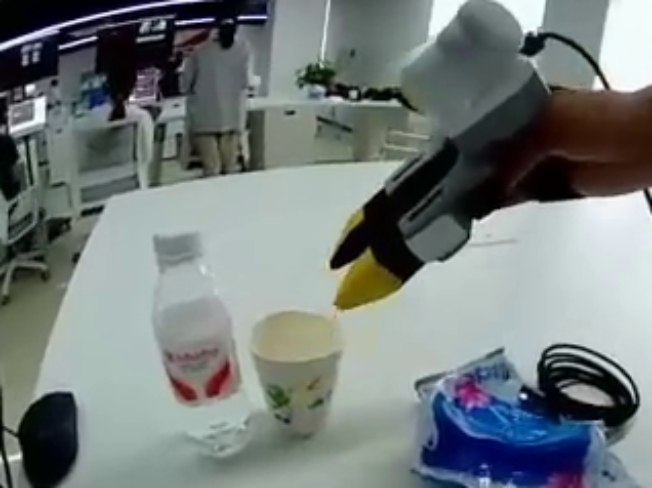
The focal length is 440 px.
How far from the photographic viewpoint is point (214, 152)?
294.4cm

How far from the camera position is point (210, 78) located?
2.646 meters

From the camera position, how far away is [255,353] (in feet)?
0.976

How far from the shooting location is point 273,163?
3.433 meters

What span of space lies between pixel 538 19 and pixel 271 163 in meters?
2.561

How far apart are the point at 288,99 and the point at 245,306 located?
343.3 cm

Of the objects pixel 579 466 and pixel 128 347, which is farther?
pixel 128 347

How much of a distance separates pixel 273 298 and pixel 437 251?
31.6cm

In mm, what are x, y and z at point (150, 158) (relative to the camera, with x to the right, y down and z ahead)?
(-1123, -567, 2550)

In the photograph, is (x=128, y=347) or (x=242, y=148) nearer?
(x=128, y=347)

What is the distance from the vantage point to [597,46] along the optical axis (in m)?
2.498

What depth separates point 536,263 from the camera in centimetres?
62.0

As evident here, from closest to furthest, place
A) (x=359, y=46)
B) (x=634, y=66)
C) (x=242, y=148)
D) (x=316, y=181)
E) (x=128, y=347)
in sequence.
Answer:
(x=128, y=347)
(x=316, y=181)
(x=634, y=66)
(x=242, y=148)
(x=359, y=46)

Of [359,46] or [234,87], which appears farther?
[359,46]

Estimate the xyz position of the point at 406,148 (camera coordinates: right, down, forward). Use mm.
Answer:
(539, -682, 2985)

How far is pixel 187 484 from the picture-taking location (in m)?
0.282

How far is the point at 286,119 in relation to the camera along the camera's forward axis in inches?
131.56

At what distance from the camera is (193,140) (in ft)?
9.602

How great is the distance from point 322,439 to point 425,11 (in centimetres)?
534.2

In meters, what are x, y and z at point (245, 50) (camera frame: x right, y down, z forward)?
(-0.609, -1.299, 2.682)

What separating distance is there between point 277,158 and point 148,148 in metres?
1.186

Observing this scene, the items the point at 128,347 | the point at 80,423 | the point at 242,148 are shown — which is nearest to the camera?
the point at 80,423

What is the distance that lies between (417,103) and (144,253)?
0.577 meters
